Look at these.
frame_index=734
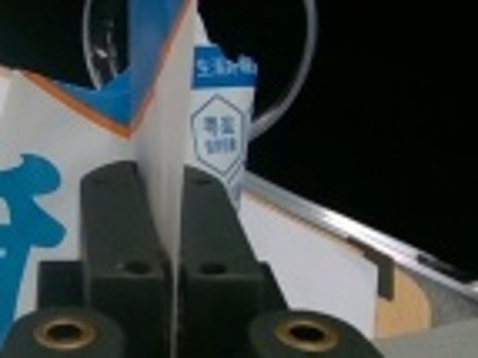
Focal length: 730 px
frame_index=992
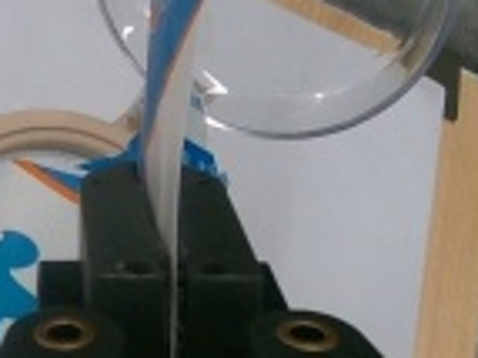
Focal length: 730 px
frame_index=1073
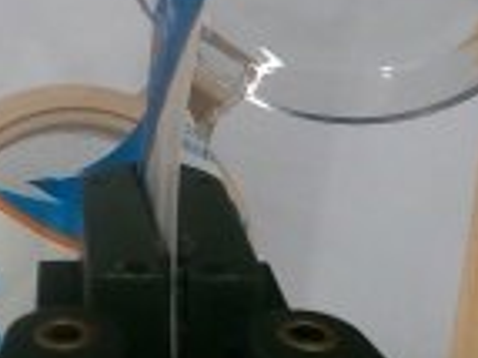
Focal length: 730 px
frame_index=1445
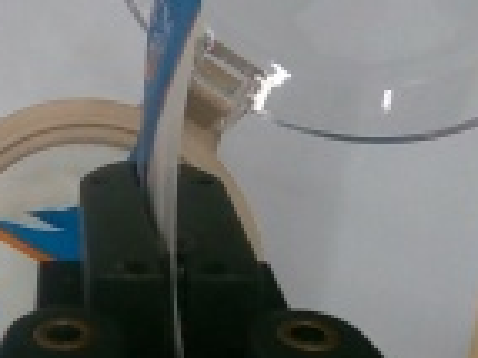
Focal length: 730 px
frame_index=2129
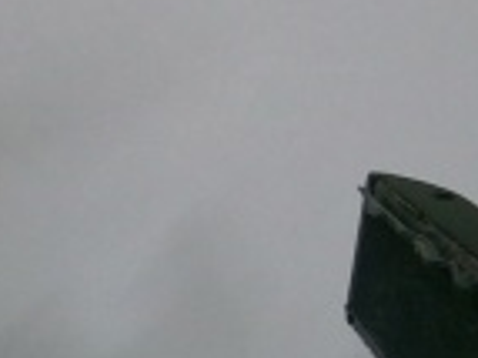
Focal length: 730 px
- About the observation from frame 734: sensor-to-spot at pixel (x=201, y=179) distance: 0.12 m
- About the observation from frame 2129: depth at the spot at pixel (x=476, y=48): 0.21 m
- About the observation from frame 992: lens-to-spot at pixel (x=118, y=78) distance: 0.32 m
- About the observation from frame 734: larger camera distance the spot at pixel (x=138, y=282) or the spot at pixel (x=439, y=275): the spot at pixel (x=439, y=275)
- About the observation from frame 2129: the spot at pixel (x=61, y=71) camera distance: 0.17 m
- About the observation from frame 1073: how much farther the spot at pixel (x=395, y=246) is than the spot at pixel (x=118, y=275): 0.22 m
